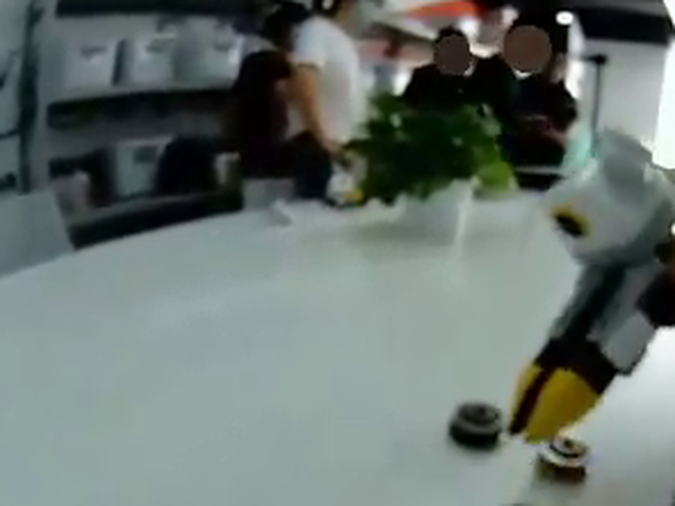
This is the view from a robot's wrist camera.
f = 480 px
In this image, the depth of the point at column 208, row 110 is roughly 273.5 centimeters.
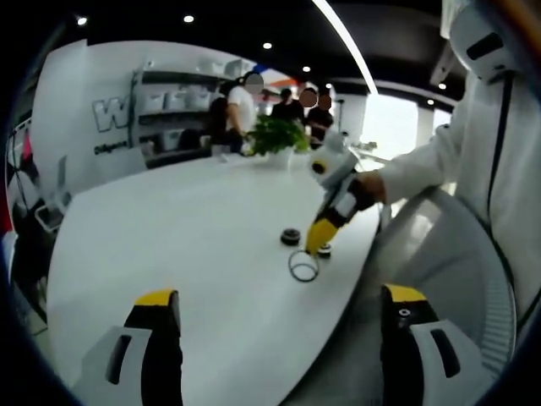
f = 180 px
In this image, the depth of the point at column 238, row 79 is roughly 158.4 centimeters.
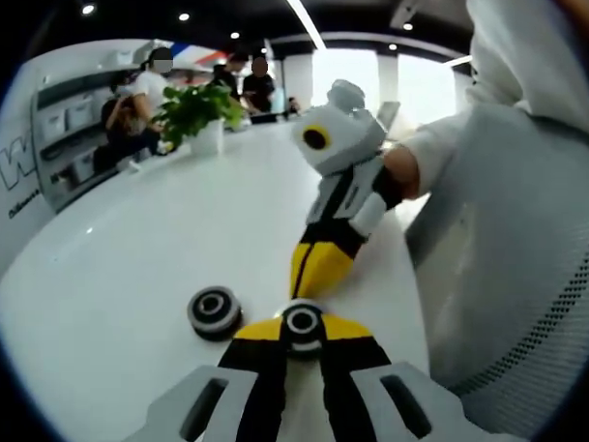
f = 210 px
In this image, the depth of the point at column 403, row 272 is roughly 17.4 centimeters.
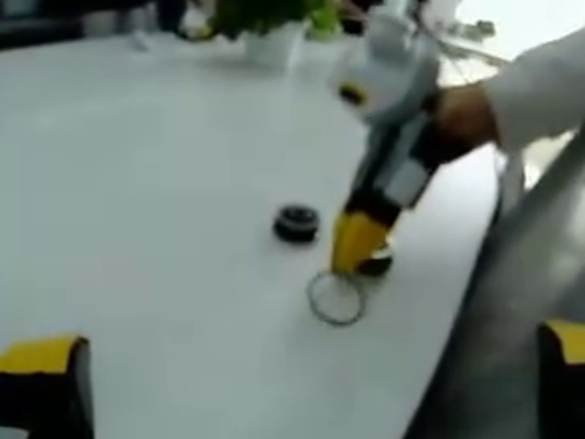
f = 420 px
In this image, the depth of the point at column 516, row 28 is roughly 433.5 centimeters.
